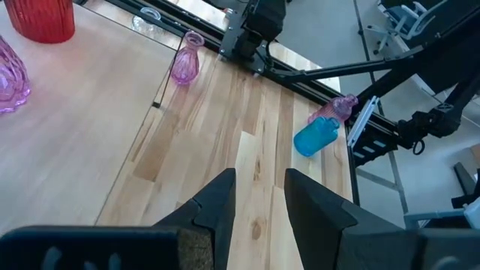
left/right shift for the ribbed red vase at x=40, y=17 (millimeters; count right as positive): -223
the pink vase at x=185, y=64 left or right of hand: left
wrist image vertical delta from the tool axis to the ribbed red vase at x=40, y=17 (millimeters; use signs: + is down): -87
fingertip plane to the ribbed red vase at x=40, y=17 (millimeters): 185
